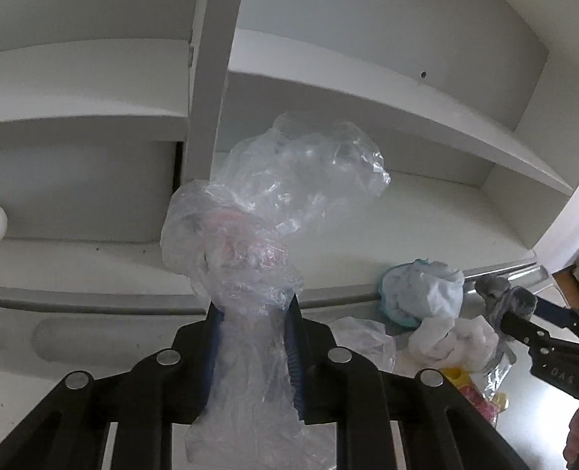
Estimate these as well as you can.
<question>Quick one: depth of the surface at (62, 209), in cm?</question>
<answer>14.6 cm</answer>
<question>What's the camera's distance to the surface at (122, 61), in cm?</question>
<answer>15.5 cm</answer>
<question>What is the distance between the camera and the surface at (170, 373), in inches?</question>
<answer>2.7 in</answer>
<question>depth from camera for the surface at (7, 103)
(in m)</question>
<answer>0.094 m</answer>
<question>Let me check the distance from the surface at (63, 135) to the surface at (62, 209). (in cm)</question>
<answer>6.5 cm</answer>
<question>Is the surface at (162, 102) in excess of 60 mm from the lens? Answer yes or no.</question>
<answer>yes</answer>
